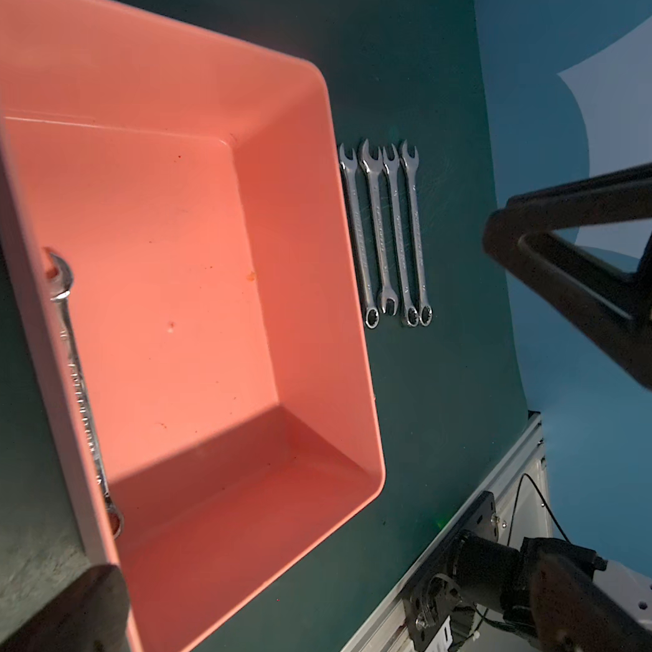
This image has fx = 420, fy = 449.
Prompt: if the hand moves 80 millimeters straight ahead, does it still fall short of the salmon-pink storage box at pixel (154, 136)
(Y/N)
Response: Y

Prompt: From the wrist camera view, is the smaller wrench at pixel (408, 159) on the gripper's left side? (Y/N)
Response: N

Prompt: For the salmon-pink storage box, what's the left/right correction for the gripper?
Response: Left by 103 millimeters

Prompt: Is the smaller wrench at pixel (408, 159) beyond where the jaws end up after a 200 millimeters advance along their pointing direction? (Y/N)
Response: Y

